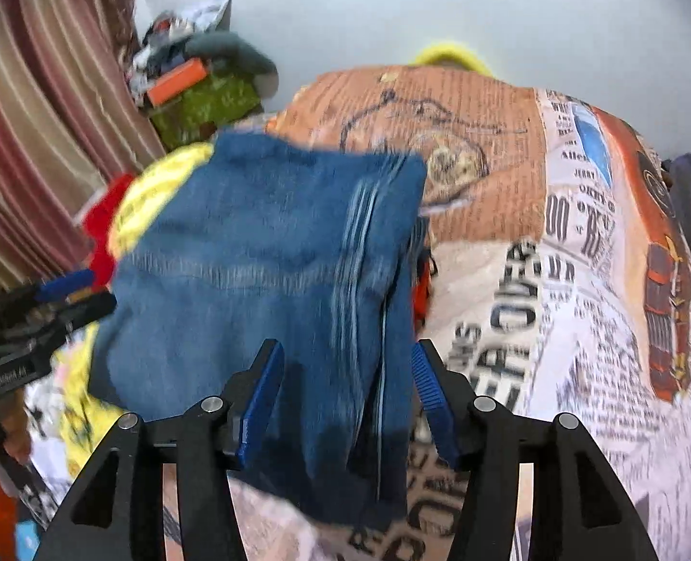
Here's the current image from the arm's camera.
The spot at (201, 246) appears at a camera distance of 7.8 inches.
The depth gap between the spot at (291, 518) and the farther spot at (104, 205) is 10.4 inches.
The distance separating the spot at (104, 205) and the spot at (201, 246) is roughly 18.4 inches.
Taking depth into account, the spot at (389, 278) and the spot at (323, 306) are 1.4 inches apart.
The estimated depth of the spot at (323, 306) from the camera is 5.7 inches.
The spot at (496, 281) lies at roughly 10.1 inches from the camera.
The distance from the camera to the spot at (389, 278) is 5.8 inches.
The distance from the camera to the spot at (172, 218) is 8.3 inches.
